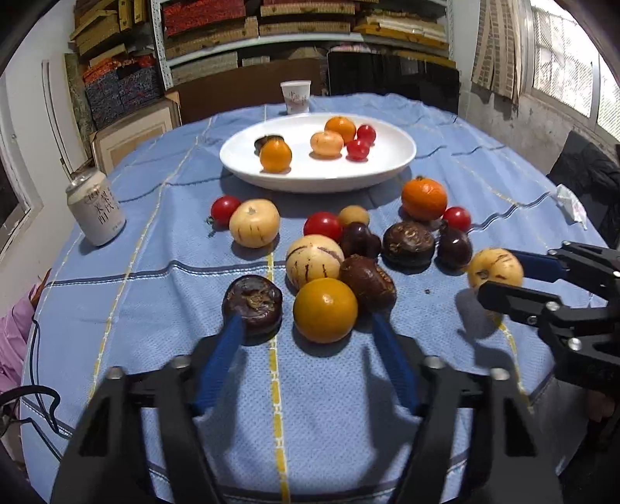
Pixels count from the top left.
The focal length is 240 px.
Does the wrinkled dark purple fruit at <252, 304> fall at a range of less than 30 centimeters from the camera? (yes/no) Yes.
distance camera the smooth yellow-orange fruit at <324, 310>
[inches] From the viewpoint of this photo, the smooth yellow-orange fruit at <324, 310> is 4.7 inches away.
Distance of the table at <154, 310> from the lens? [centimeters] Measured from the camera, the table at <154, 310> is 15.9 centimeters away.
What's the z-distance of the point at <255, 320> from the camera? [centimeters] In this image, the depth of the point at <255, 320> is roughly 13.4 centimeters.
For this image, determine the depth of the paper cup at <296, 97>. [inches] The camera sees the paper cup at <296, 97> at a depth of 18.2 inches.
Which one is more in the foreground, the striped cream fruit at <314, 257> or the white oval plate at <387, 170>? Checking the striped cream fruit at <314, 257> against the white oval plate at <387, 170>, the one with less depth is the striped cream fruit.
